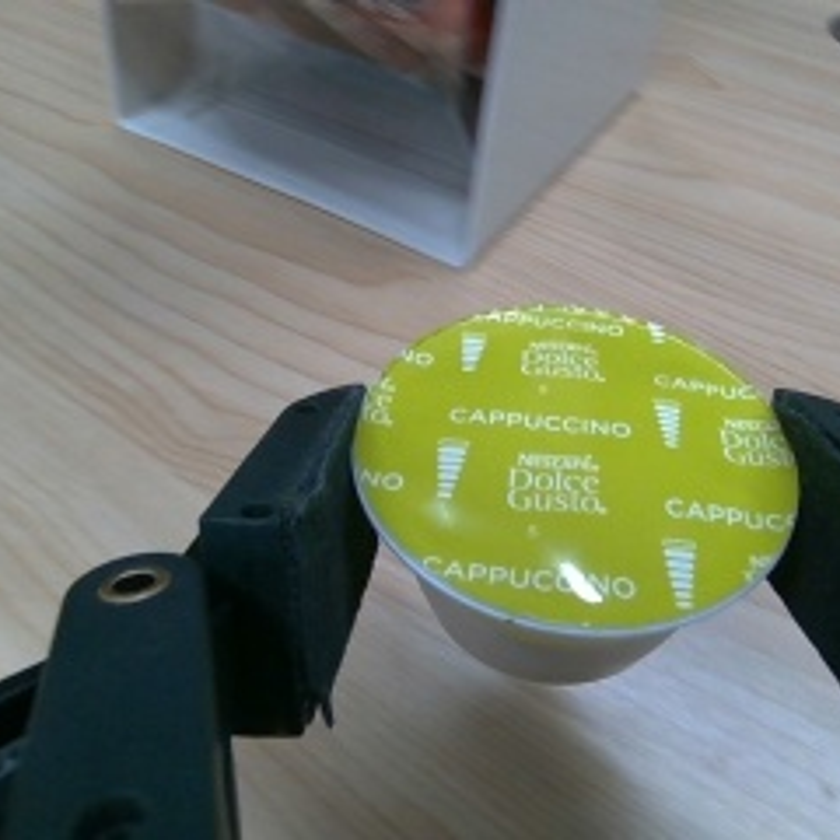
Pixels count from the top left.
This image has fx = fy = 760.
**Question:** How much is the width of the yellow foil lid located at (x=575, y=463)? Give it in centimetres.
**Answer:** 4.6 cm

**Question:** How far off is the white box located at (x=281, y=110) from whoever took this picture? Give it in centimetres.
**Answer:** 25.9 cm

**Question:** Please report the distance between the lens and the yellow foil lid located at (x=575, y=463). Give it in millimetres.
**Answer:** 77 mm

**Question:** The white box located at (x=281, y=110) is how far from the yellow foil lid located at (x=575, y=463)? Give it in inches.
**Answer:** 9.0 in

